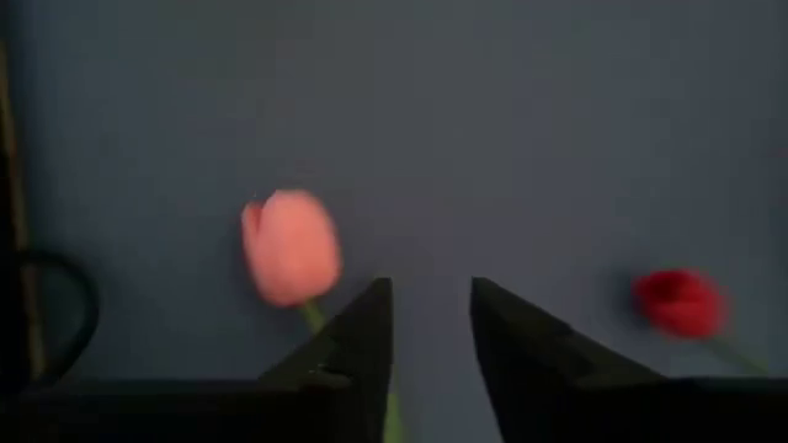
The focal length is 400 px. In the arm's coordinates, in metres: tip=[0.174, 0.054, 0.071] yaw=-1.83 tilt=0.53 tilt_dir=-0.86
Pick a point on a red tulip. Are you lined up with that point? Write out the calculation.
Red tulip: at (682, 303)
Going straight down, the gripper lands at: (364, 279)
Gap right in the image ≈ 0.157 m
Gap up in the image ≈ -0.013 m
Image right, in the arm's axes = (cos(yaw), sin(yaw)) = (cos(-1.83), sin(-1.83)) = (-0.256, -0.967)
Image up, in the arm's axes = (-sin(yaw), cos(yaw)) = (0.967, -0.256)
Move = gap right × image right + gap up × image up = 0.157 × (-0.256, -0.967) + (-0.013) × (0.967, -0.256) = (-0.053, -0.148) m
New position = tip + move = (0.174, 0.054) + (-0.053, -0.148) = (0.121, -0.094) m
Length of the move = √((-0.053)² + (-0.148)²) = 0.157 m
Lined up (within 0.02 m)? 0.157 ≥ 0.02, so no
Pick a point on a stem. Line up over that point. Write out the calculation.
Stem: at (727, 350)
Going straight down, the gripper lands at: (364, 279)
Gap right in the image ≈ 0.231 m
Gap up in the image ≈ -0.049 m
Image right, in the arm's axes = (cos(yaw), sin(yaw)) = (cos(-1.83), sin(-1.83)) = (-0.256, -0.967)
Image up, in the arm's axes = (-sin(yaw), cos(yaw)) = (0.967, -0.256)
Move = gap right × image right + gap up × image up = 0.231 × (-0.256, -0.967) + (-0.049) × (0.967, -0.256) = (-0.107, -0.211) m
New position = tip + move = (0.174, 0.054) + (-0.107, -0.211) = (0.067, -0.157) m
Length of the move = √((-0.107)² + (-0.211)²) = 0.237 m
Lined up before the move (within 0.02 m)? 0.237 ≥ 0.02, so no
